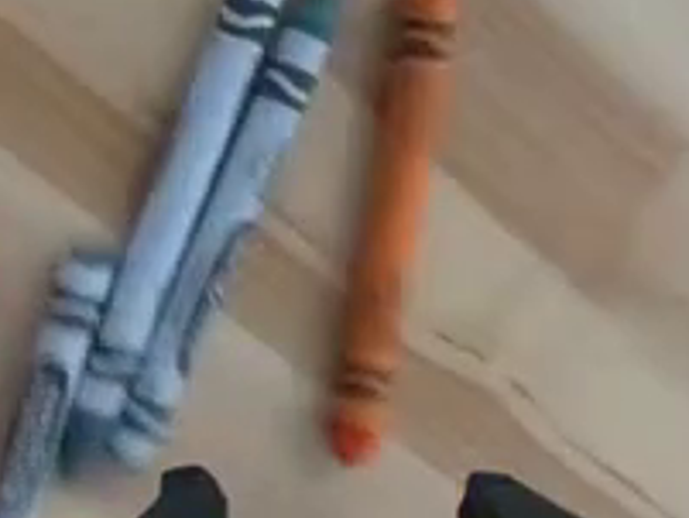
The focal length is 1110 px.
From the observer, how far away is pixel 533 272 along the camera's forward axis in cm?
21.5

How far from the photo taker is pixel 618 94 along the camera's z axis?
0.701 ft

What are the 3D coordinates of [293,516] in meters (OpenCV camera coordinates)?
(-0.010, 0.049, 0.208)

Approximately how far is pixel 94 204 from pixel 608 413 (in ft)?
0.37

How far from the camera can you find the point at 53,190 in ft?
0.59

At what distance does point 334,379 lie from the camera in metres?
0.20

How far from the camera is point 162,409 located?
0.19 meters

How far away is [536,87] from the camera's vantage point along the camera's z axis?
20.7 centimetres

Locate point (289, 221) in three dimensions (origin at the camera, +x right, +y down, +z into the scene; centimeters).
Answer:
(-1.0, -0.6, 19.6)

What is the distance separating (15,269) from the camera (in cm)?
18.1

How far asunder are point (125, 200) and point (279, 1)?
4.1cm

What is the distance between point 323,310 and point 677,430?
0.08m

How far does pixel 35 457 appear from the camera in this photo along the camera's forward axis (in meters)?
0.18

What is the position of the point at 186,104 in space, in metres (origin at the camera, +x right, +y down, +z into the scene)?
(-0.026, -0.025, 0.184)

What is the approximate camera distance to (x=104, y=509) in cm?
19.5
